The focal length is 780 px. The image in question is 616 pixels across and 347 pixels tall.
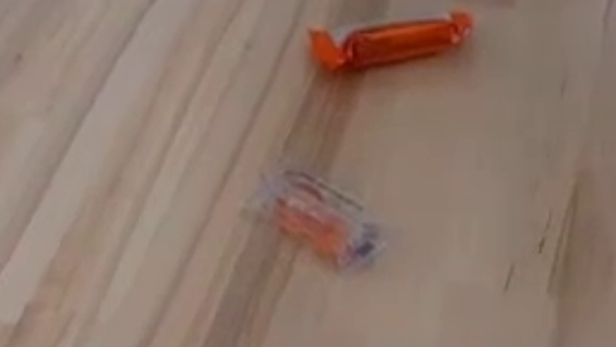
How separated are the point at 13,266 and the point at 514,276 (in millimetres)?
235

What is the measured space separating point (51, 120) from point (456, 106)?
0.717 feet

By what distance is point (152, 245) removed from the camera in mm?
369

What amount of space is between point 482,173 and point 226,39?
16.9 cm

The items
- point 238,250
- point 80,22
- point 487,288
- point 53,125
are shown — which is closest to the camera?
point 487,288

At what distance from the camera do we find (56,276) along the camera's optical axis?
0.36 meters

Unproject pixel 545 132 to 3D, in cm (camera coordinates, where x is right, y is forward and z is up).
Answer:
(11.1, 38.9, 1.8)

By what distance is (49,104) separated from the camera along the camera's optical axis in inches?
17.26

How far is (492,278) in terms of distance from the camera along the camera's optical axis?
341mm

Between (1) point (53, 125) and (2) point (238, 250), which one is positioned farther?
(1) point (53, 125)

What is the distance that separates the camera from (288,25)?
0.46 meters

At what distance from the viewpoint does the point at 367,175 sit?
1.256 feet

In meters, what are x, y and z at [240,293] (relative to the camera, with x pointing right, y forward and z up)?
(-0.031, 0.348, -0.054)

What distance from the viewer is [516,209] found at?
0.36 meters

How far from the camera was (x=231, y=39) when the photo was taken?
45.4 cm

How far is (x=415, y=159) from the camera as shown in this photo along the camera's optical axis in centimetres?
38.7

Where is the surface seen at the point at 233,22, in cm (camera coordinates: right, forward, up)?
(-4.5, 46.4, 8.7)

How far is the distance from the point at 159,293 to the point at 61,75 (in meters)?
0.17

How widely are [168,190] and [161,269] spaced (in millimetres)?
47

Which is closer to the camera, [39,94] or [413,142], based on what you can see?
[413,142]

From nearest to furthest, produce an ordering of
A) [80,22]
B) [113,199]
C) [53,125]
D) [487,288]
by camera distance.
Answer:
[487,288]
[113,199]
[53,125]
[80,22]

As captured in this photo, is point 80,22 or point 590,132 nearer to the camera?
point 590,132

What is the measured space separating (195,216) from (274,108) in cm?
7.6
